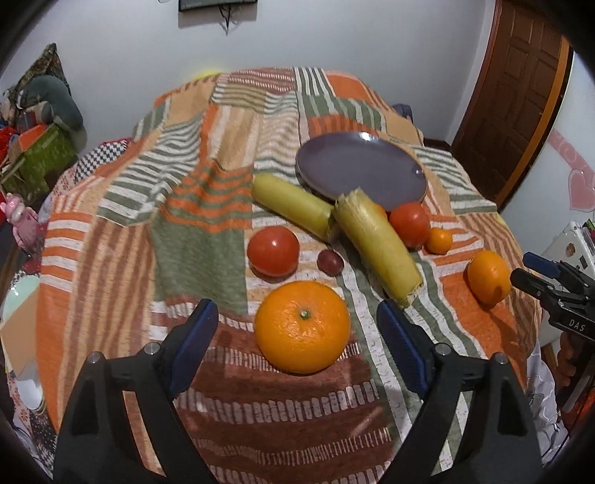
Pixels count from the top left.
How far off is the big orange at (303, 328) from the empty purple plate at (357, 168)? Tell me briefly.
Somewhere around 26.4 cm.
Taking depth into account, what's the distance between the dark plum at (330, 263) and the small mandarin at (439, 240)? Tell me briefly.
Approximately 12.9 cm.
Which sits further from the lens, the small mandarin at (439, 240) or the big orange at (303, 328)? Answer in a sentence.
The small mandarin is the more distant one.
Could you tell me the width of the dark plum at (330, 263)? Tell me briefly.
2.6 cm or so.
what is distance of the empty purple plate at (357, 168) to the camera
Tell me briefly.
Looks like 32.3 cm.
